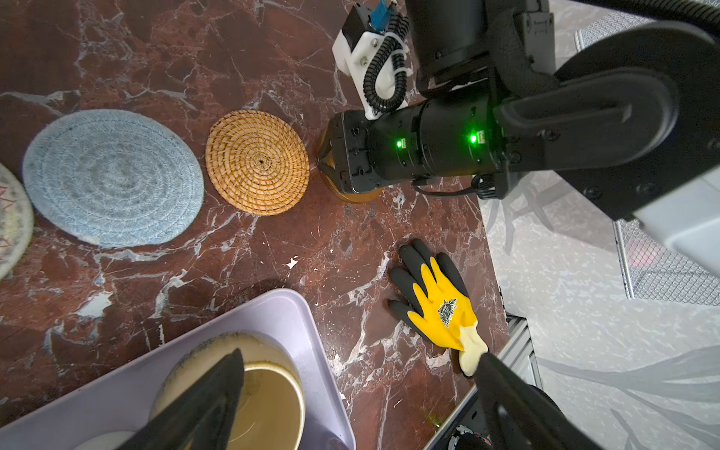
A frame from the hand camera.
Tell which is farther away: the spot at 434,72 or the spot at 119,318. the spot at 119,318
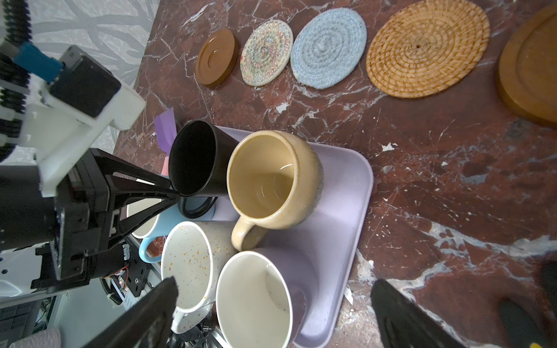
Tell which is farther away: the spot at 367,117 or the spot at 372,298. the spot at 367,117
